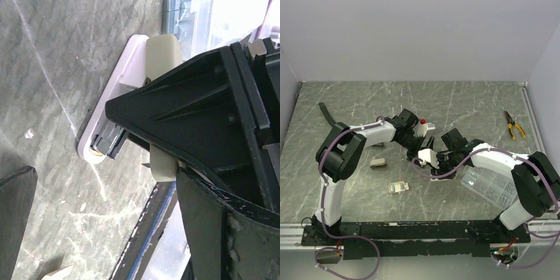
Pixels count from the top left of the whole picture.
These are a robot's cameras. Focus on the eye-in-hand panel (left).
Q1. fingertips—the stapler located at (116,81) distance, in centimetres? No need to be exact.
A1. Approx. 7cm.

